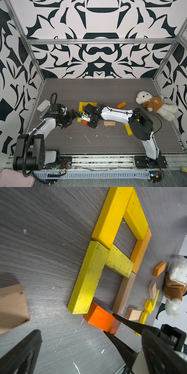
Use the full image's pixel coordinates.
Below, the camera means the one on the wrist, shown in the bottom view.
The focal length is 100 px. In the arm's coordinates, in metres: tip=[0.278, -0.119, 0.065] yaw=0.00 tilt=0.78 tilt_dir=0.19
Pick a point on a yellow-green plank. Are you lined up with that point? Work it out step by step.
Yellow-green plank: at (86, 279)
Where the gripper would land if lowered vertically: (59, 310)
Offset right in the image: about 0.032 m
Offset up in the image: about 0.034 m
Image right, in the arm's axes = (cos(yaw), sin(yaw)) = (cos(0.00), sin(0.00)) = (1.000, 0.000)
Image up, in the arm's axes = (-sin(yaw), cos(yaw)) = (0.000, 1.000)
Move = offset right * image right + offset up * image up = 0.032 * (1.000, 0.000) + 0.034 * (0.000, 1.000) = (0.032, 0.034) m
Target = tip + move = (0.278, -0.119) + (0.032, 0.034) = (0.310, -0.085) m
Distance to move = sqrt(0.032^2 + 0.034^2) = 0.047 m
Lined up (within 0.02 m)? 0.047 >= 0.02, so no
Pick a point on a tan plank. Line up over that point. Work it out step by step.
Tan plank: at (123, 294)
Where the gripper would land if lowered vertically: (59, 310)
Offset right in the image: about 0.134 m
Offset up in the image: about -0.022 m (measured parallel to the ground, though from here the point appears above the landing spot)
Image right, in the arm's axes = (cos(yaw), sin(yaw)) = (cos(0.00), sin(0.00)) = (1.000, 0.000)
Image up, in the arm's axes = (-sin(yaw), cos(yaw)) = (0.000, 1.000)
Move = offset right * image right + offset up * image up = 0.134 * (1.000, 0.000) + (-0.022) * (0.000, 1.000) = (0.134, -0.022) m
Target = tip + move = (0.278, -0.119) + (0.134, -0.022) = (0.412, -0.141) m
Distance to move = sqrt(0.134^2 + (-0.022)^2) = 0.136 m
Lined up before moving (within 0.02 m)? 0.136 >= 0.02, so no
